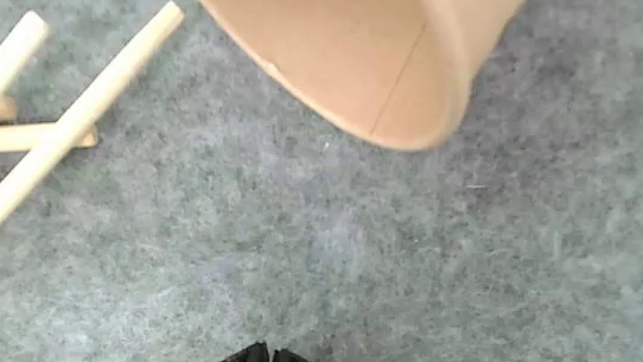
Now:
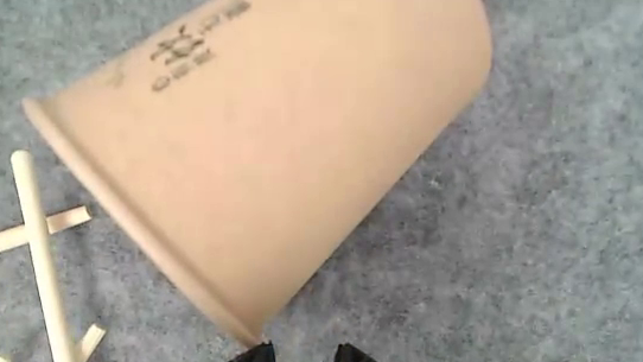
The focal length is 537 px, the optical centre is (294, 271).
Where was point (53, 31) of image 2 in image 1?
out of view
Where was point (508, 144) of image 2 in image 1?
out of view
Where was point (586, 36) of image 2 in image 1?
out of view
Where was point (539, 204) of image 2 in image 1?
out of view
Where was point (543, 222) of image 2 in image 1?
out of view
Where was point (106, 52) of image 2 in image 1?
out of view
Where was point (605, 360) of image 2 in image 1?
out of view
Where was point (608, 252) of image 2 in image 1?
out of view
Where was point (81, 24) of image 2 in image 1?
out of view
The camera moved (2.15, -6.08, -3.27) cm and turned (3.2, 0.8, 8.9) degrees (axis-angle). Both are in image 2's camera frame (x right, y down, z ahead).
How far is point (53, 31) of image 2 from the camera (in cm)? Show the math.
In image 1: out of view, so can't triangulate
Depth by eye ≈ 16.5 cm
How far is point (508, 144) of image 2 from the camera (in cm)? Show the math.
In image 1: out of view, so can't triangulate
Depth by eye ≈ 15.7 cm
